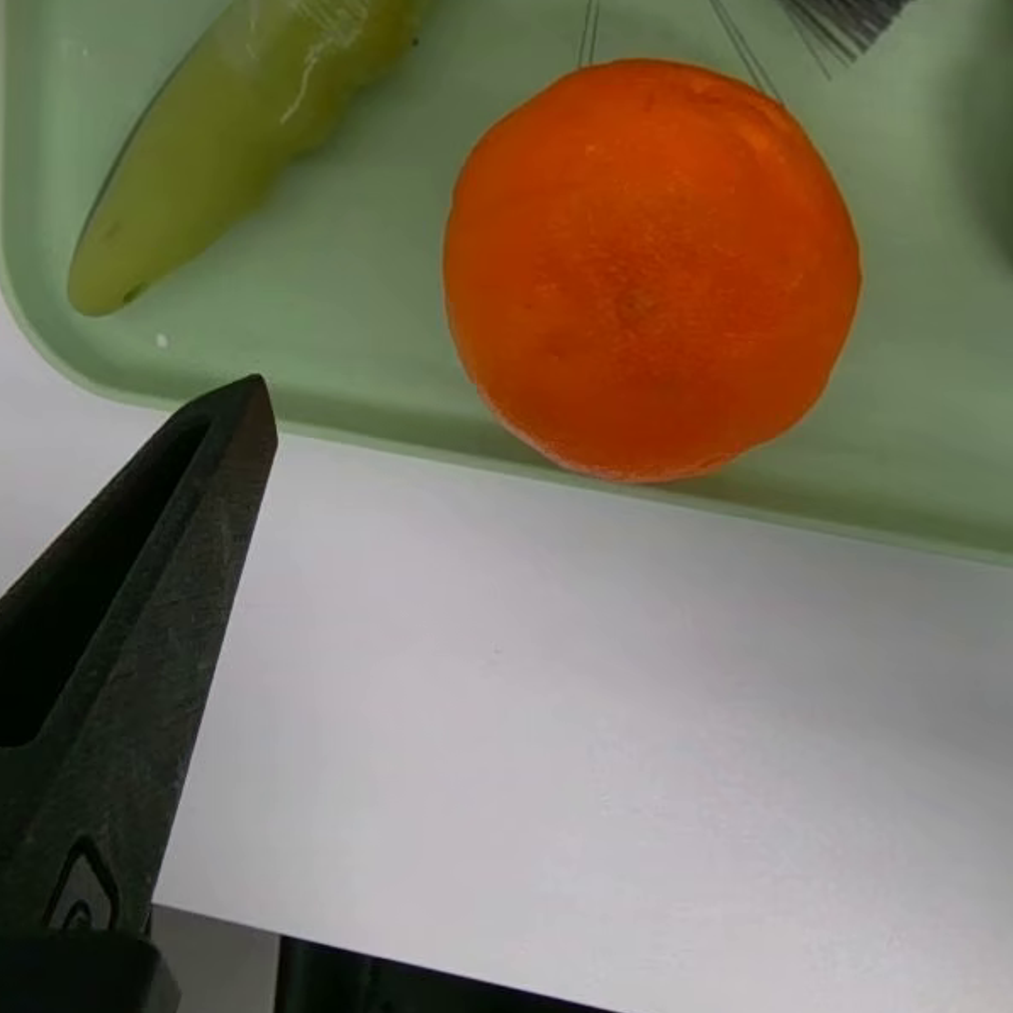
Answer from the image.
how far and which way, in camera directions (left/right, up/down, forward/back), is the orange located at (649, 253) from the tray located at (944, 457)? Left 0.067 metres, then up 0.031 metres, then back 0.070 metres.
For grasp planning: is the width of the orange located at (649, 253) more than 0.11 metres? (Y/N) N.
